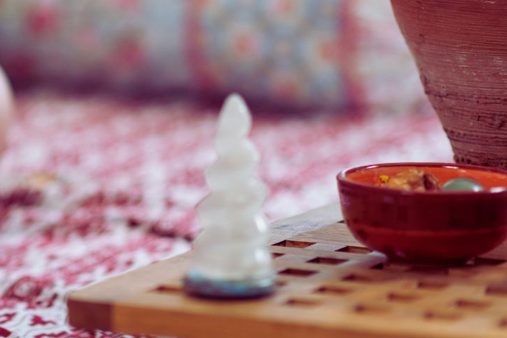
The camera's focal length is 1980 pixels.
the white crystal figurine near (231, 216) camera depth: 4.3 ft
the red ceramic bowl near (430, 211) depth (from camera): 4.4 ft
the point at (202, 65) farther than the point at (506, 51) by: 3.3 ft
the point at (390, 112) z-depth: 7.8 ft
